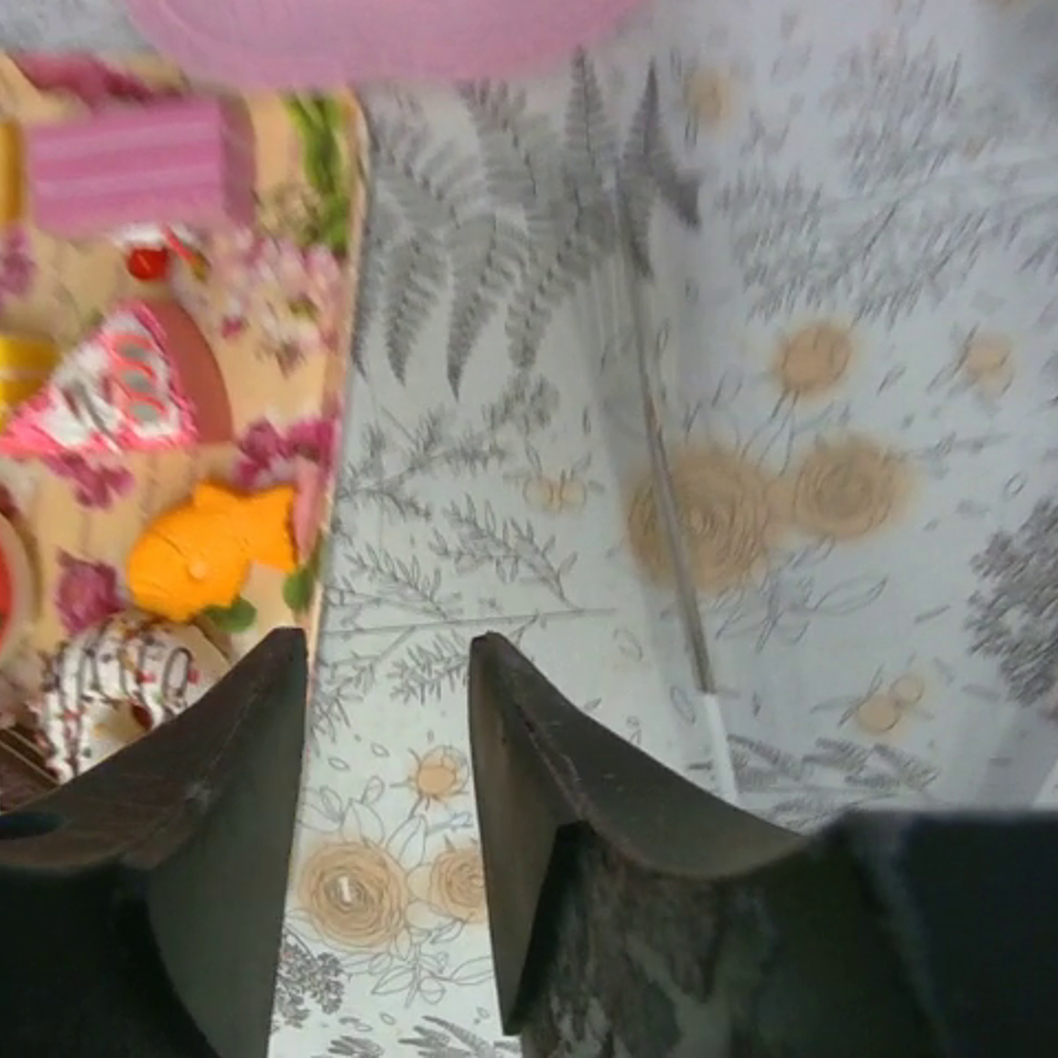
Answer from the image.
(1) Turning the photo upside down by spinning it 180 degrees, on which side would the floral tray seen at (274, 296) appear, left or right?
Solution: right
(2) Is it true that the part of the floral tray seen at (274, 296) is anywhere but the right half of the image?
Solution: yes
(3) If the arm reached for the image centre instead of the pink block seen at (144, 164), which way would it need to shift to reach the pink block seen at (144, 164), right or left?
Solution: left
